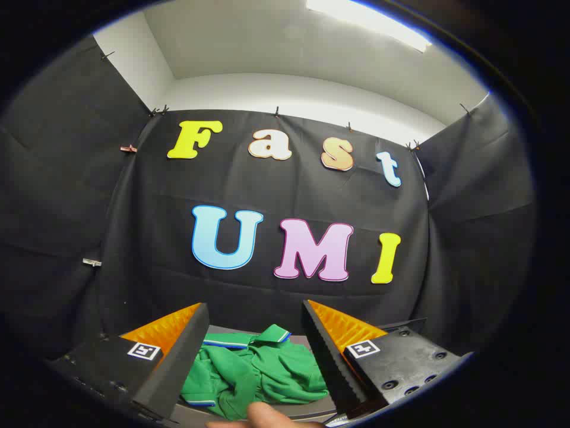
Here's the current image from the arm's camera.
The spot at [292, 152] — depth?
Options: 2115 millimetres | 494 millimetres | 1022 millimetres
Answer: 1022 millimetres
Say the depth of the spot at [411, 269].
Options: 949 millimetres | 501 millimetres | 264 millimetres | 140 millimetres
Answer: 949 millimetres
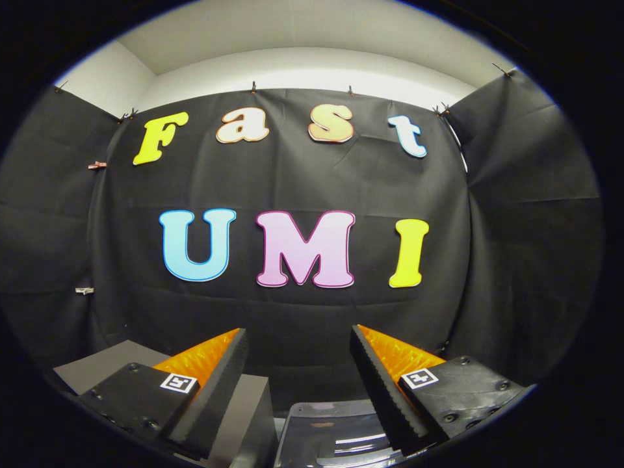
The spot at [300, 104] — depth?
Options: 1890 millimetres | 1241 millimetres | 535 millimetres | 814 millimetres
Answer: 814 millimetres
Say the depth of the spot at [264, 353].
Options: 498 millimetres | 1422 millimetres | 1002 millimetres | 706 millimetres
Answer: 706 millimetres
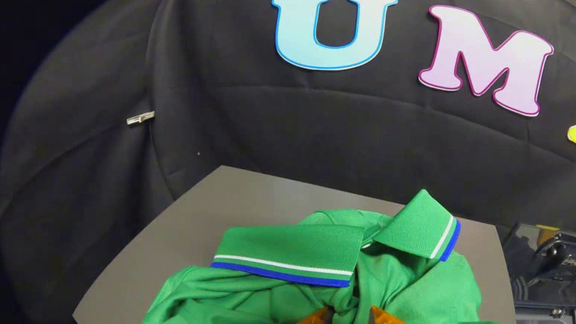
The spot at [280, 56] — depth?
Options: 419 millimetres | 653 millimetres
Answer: 653 millimetres
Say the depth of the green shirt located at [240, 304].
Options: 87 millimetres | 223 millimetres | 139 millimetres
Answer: 139 millimetres
